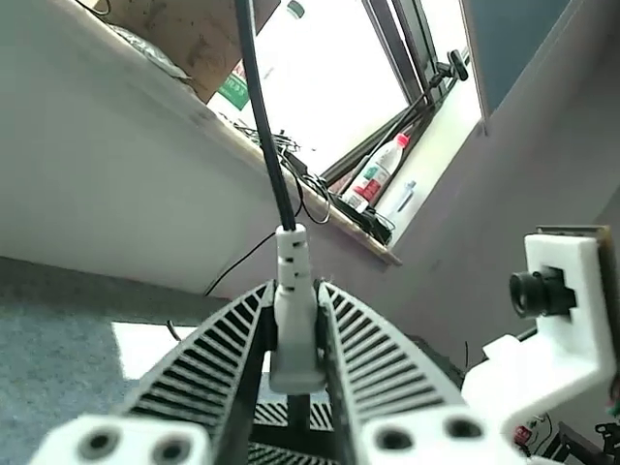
What's nearer the camera in this picture, the point at <84, 228> or the point at <502, 145>? Use a full sentence. From the camera's viewpoint, the closer of the point at <84, 228> and the point at <502, 145> is the point at <84, 228>.
Which sits further from the lens, the point at <467, 323> or the point at <403, 68>? Use a full sentence. Out of the point at <403, 68> and the point at <467, 323>, the one further from the camera is the point at <467, 323>.
Distance, the point at <84, 228> to the point at <502, 145>? Use a full sentence. The distance from the point at <84, 228> to the point at <502, 145> is 1.26 m.
Work out how far the point at <496, 314> is from the camera's viewpoint. Use a full sentence. From the viewpoint of this photo, the point at <496, 314> is 1.64 m away.
If you stretched a string from the point at <467, 323> straight to the point at <509, 218>, how long would it be? Use a full sentence. Taking depth into account, the point at <467, 323> and the point at <509, 218> are 0.42 m apart.
Can you tell if the point at <410, 418> is closer to the camera than the point at <509, 218>? Answer yes or no. yes
